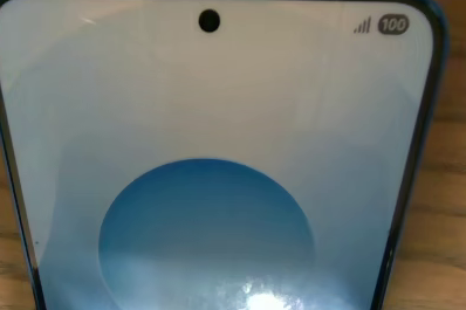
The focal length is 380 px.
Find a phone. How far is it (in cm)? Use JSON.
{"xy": [214, 116], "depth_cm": 6.4}
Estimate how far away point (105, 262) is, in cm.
7.8
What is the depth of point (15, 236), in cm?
8.5
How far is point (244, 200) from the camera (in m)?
0.071
